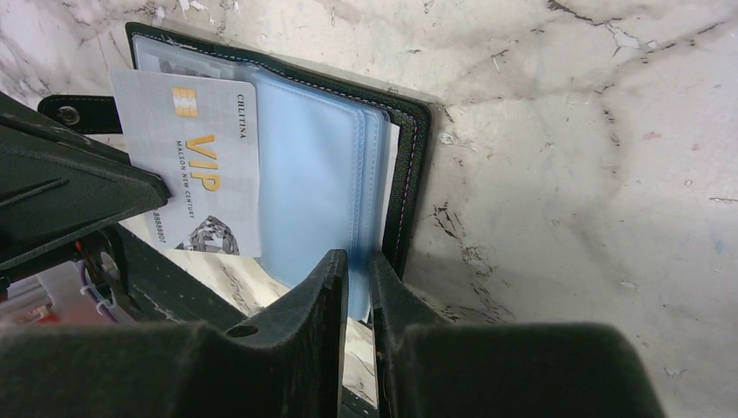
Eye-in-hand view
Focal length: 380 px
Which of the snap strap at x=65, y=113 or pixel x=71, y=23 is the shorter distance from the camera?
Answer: the snap strap at x=65, y=113
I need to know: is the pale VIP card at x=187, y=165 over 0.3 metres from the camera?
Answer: nope
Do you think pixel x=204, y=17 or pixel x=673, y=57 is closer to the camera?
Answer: pixel x=673, y=57
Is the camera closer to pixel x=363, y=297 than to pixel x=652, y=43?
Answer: nope
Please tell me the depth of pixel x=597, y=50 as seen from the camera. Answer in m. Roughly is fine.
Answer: about 0.09 metres
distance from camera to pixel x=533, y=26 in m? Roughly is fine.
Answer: about 0.09 metres
